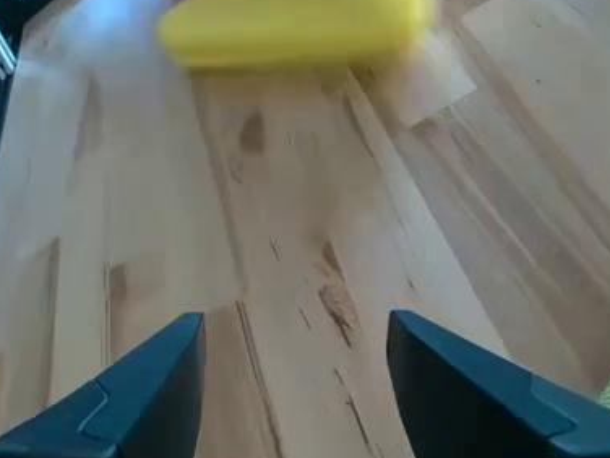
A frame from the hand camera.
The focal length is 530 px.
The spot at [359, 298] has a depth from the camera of 22.0 centimeters.
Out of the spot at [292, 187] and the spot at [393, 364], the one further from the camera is the spot at [292, 187].
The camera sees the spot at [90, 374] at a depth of 26.8 centimeters.
